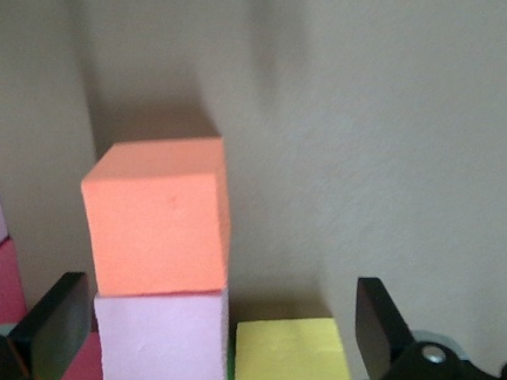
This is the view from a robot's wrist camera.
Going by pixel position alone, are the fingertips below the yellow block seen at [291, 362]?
No.

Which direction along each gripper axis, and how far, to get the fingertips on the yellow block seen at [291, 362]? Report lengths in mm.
It's 32 mm to the right, 76 mm down and 81 mm forward in the gripper's frame.

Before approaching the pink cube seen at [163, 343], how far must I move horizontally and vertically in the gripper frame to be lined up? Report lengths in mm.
In gripper coordinates, pointing the fingers straight at the pink cube seen at [163, 343] calls for a shift of 33 mm to the left and 48 mm down.

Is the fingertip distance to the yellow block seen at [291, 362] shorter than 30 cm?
yes

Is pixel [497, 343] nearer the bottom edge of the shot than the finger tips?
Yes.

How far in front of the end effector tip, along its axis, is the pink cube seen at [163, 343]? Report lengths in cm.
Looks like 5.3 cm.

